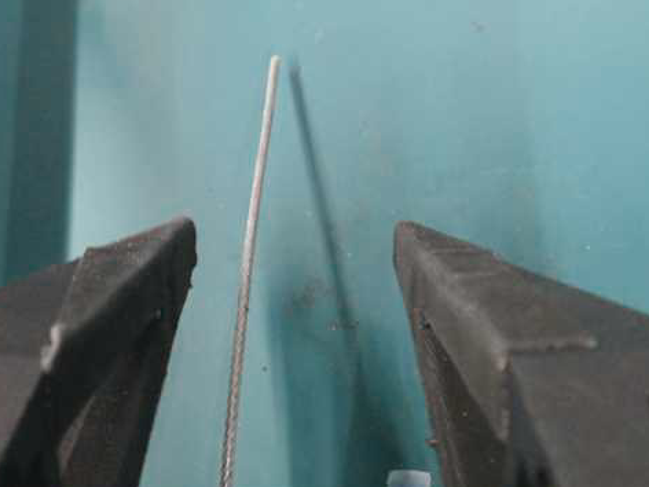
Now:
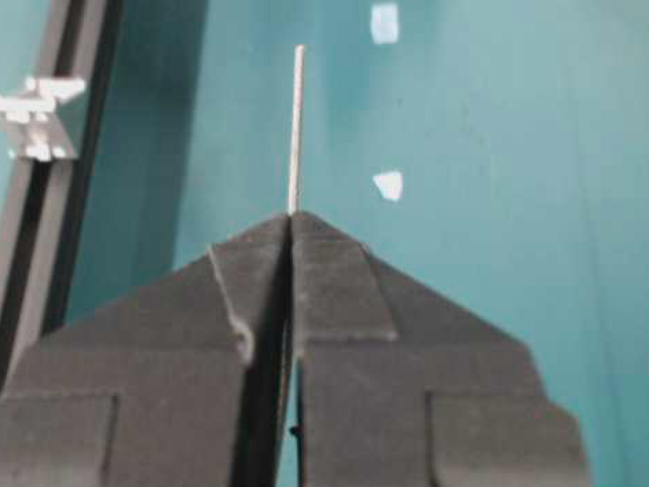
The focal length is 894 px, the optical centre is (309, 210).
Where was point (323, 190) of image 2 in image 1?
out of view
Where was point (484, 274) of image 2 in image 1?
[537, 68]
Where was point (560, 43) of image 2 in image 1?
out of view
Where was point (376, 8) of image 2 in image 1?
out of view
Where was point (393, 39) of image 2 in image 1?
out of view
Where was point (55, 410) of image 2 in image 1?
on the gripper
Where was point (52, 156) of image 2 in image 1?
out of view
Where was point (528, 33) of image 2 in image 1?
out of view
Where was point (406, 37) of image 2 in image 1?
out of view
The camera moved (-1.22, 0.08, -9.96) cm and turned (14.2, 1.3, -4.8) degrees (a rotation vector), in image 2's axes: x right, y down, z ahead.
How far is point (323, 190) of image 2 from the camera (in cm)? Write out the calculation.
Same point in image 1: out of view, so can't triangulate
Depth ≈ 31.9 cm
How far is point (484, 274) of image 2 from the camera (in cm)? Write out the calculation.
Same point in image 1: (537, 68)
Lens distortion: small
Without the rotation = (537, 68) rotated by (-14.2, -1.3, 4.8) degrees = (516, 309)
Shift in y = 309 - 274 = 35 px
Pixels from centre = 309 - 210 = 99 px
Depth = (focal length * move down - pixels from centre * move ahead) / shift = (894 * 0.08 - 99 * (-9.96)) / 35 = (71.52 - (-986.04)) / 35 = 1057.56 / 35 = 30.2 cm
